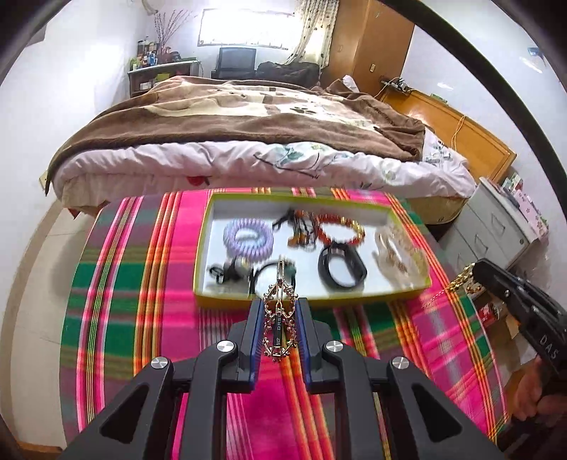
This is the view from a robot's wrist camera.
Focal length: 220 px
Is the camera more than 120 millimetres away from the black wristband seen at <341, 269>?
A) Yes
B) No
A)
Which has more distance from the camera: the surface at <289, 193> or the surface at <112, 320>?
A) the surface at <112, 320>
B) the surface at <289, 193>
B)
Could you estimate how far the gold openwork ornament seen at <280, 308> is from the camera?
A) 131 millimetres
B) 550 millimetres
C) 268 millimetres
A)
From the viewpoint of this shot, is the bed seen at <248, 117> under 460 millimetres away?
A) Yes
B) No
B)
